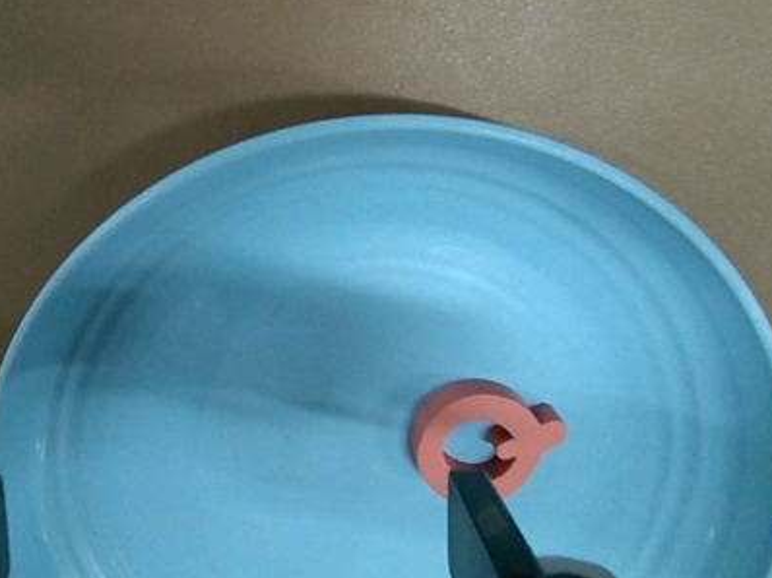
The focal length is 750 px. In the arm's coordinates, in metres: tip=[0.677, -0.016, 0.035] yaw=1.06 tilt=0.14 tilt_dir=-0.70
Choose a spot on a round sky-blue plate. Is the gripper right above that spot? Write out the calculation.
Round sky-blue plate: pixel (235, 322)
Going straight down, the gripper lands at: (239, 405)
Gap right in the image ≈ -0.001 m
Gap up in the image ≈ 0.024 m
Image right, in the arm's axes = (cos(yaw), sin(yaw)) = (cos(1.06), sin(1.06)) = (0.489, 0.872)
Image up, in the arm's axes = (-sin(yaw), cos(yaw)) = (-0.872, 0.489)
Move = gap right × image right + gap up × image up = -0.001 × (0.489, 0.872) + 0.024 × (-0.872, 0.489) = (-0.021, 0.011) m
Goal = tip + move = (0.677, -0.016) + (-0.021, 0.011) = (0.656, -0.005) m
Length of the move = √((-0.021)² + 0.011²) = 0.024 m
Lined up (within 0.02 m)? 0.024 ≥ 0.02, so no
